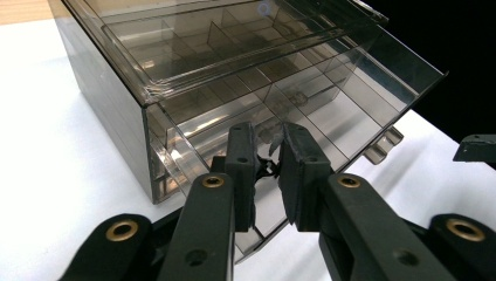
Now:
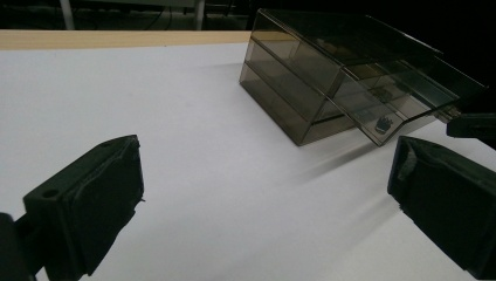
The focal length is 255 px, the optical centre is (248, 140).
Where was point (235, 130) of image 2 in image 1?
[39, 195]
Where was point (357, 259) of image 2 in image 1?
out of view
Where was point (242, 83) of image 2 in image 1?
[84, 92]
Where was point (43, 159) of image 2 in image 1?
out of view
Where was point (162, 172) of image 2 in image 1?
out of view
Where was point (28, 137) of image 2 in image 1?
out of view
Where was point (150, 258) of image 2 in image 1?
out of view
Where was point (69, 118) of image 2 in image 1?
out of view
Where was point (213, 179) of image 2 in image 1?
out of view
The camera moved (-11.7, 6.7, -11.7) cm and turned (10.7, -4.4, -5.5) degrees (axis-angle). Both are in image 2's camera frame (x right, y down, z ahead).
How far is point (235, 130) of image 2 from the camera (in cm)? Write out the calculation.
Match in image 1: (39, 195)
Lens distortion: small
With the camera's turn undone = (39, 195) rotated by (-10.7, 4.4, 5.5) degrees = (54, 223)
Shift in x = 54 - 235 = -181 px
Pixels from centre = 54 - 248 = -194 px
Depth = (focal length × move right - pixels from centre × move ahead) / shift = (255 × (-11.7) - (-194) × (-11.7)) / (-181) = (-2983.5 - 2269.8) / (-181) = -5253.3 / (-181) = 29.0 cm
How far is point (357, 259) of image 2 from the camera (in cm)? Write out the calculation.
Match in image 1: out of view, so can't triangulate
Depth ≈ 21.0 cm
